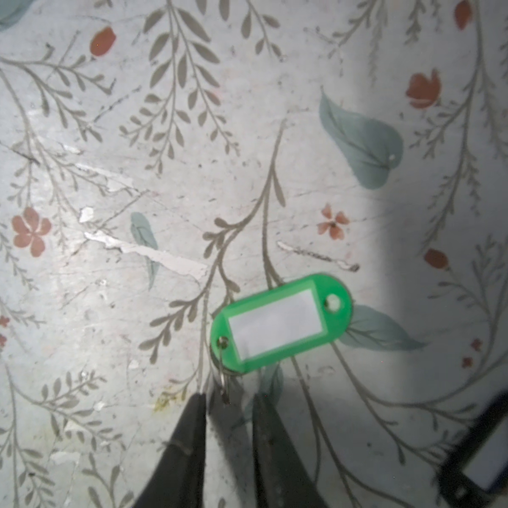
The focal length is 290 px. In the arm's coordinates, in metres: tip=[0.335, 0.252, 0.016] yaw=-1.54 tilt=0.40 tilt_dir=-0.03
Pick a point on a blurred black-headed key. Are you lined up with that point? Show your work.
Blurred black-headed key: at (497, 443)
Spot straight below the gripper: (226, 395)
Error right in the picture ~ 0.099 m
Error up in the picture ~ -0.017 m
Picture right, in the arm's axes = (cos(yaw), sin(yaw)) = (cos(-1.54), sin(-1.54)) = (0.031, -1.000)
Picture up, in the arm's axes = (-sin(yaw), cos(yaw)) = (1.000, 0.031)
Move = error right * picture right + error up * picture up = 0.099 * (0.031, -1.000) + (-0.017) * (1.000, 0.031) = (-0.014, -0.100) m
Target = tip + move = (0.335, 0.252) + (-0.014, -0.100) = (0.321, 0.152) m
Distance to move = sqrt((-0.014)**2 + (-0.100)**2) = 0.101 m
Lined up (within 0.02 m)? 0.101 >= 0.02, so no
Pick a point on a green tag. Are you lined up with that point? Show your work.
Green tag: at (279, 322)
Spot straight below the gripper: (226, 395)
Error right in the picture ~ 0.018 m
Error up in the picture ~ 0.026 m
Picture right, in the arm's axes = (cos(yaw), sin(yaw)) = (cos(-1.54), sin(-1.54)) = (0.031, -1.000)
Picture up, in the arm's axes = (-sin(yaw), cos(yaw)) = (1.000, 0.031)
Move = error right * picture right + error up * picture up = 0.018 * (0.031, -1.000) + 0.026 * (1.000, 0.031) = (0.027, -0.017) m
Target = tip + move = (0.335, 0.252) + (0.027, -0.017) = (0.362, 0.235) m
Distance to move = sqrt(0.027**2 + (-0.017)**2) = 0.032 m
Lined up (within 0.02 m)? 0.032 >= 0.02, so no
